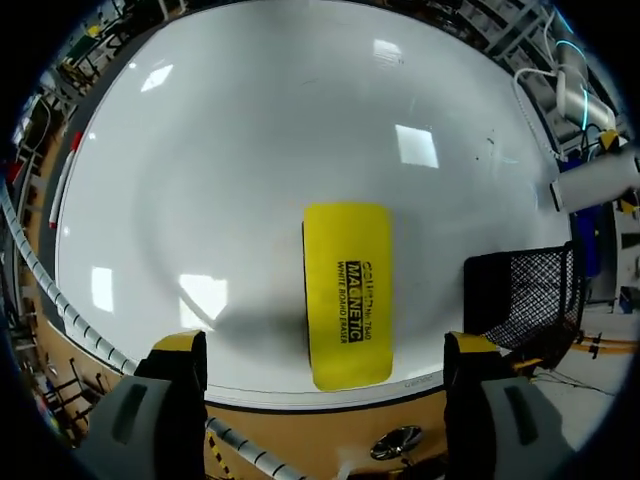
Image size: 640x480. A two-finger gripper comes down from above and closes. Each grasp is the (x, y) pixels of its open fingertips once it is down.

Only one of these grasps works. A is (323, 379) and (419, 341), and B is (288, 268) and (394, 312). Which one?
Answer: B

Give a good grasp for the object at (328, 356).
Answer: [[288, 301], [393, 292]]

